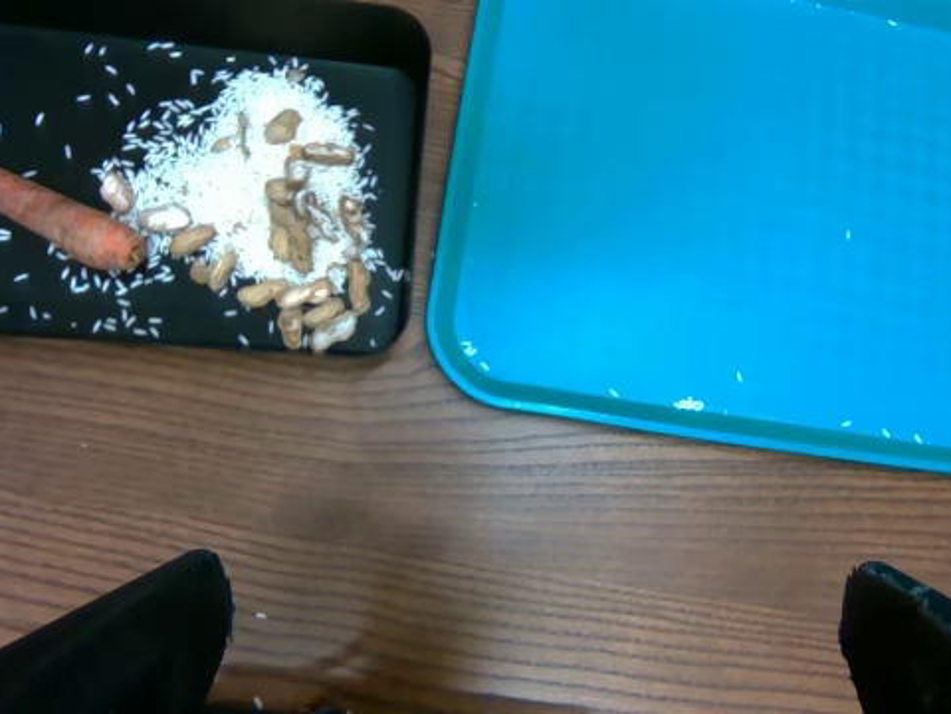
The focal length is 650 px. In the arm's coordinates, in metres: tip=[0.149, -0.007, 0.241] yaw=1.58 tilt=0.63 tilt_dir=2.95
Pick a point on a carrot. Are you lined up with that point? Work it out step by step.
Carrot: at (104, 244)
Spot straight below the gripper: (469, 497)
Offset right in the image ≈ -0.178 m
Offset up in the image ≈ 0.120 m
Image right, in the arm's axes = (cos(yaw), sin(yaw)) = (cos(1.58), sin(1.58)) = (-0.009, 1.000)
Image up, in the arm's axes = (-sin(yaw), cos(yaw)) = (-1.000, -0.009)
Move = offset right * image right + offset up * image up = -0.178 * (-0.009, 1.000) + 0.120 * (-1.000, -0.009) = (-0.118, -0.179) m
Target = tip + move = (0.149, -0.007) + (-0.118, -0.179) = (0.031, -0.186) m
Distance to move = sqrt((-0.118)^2 + (-0.179)^2) = 0.214 m
Lined up (within 0.02 m)? 0.214 >= 0.02, so no
